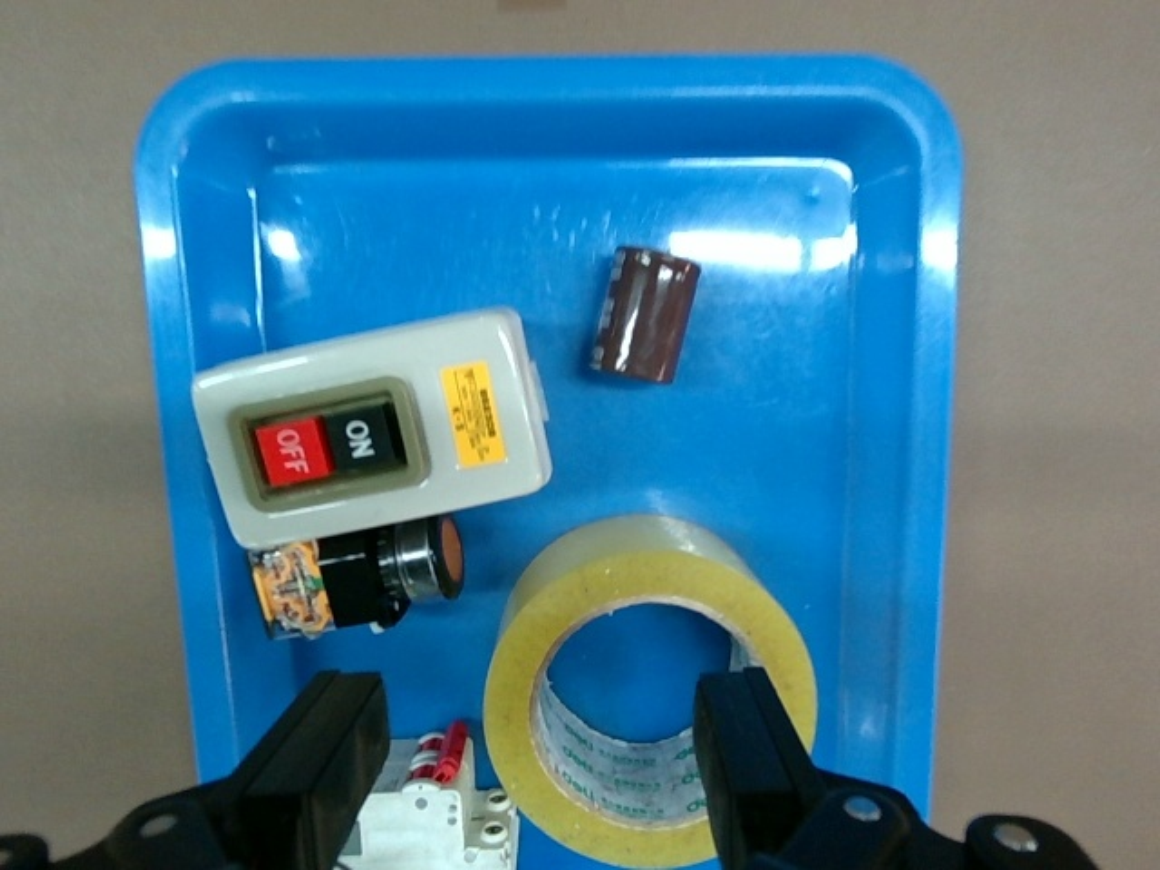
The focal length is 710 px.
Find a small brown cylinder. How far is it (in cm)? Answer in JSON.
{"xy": [644, 314], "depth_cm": 23.3}
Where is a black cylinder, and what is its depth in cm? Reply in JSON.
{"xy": [390, 566], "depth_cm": 23.6}
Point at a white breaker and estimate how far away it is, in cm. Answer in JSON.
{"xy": [428, 816], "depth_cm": 24.6}
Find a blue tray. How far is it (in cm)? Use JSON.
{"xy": [870, 363], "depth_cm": 25.3}
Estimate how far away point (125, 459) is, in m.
0.258
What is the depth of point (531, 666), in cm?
22.6
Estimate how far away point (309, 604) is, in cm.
23.8
